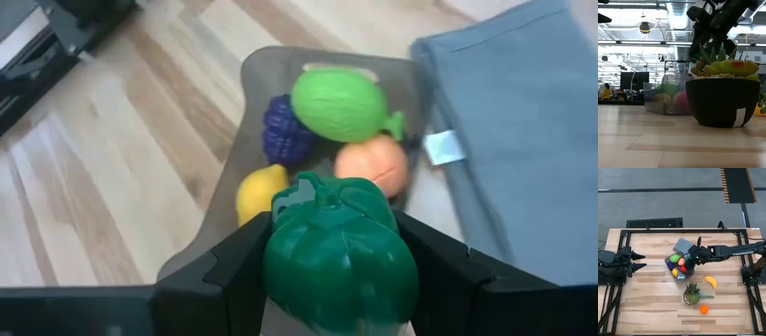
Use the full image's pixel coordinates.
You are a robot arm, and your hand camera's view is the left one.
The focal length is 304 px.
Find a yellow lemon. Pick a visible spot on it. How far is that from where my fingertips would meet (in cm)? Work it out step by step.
Where the fingertips would meet: pixel (329, 220), depth: about 10.9 cm
Yellow lemon: pixel (257, 194), depth: about 23.6 cm
Forward = object depth - fingertip depth = 23.6 - 10.9 = 12.7 cm
Right of the fingertips: about -4.4 cm
Down from the fingertips: about 0.1 cm
Distance = sqrt(forward^2 + right^2 + down^2) = sqrt(12.7^2 + (-4.4)^2 + 0.1^2) = 13.4 cm
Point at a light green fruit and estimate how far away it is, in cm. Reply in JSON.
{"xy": [338, 103], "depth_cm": 20.0}
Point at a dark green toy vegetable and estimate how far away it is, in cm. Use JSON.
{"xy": [338, 251], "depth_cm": 7.3}
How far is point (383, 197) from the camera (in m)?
0.09
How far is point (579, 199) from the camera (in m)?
0.20
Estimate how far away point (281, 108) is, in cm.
24.3
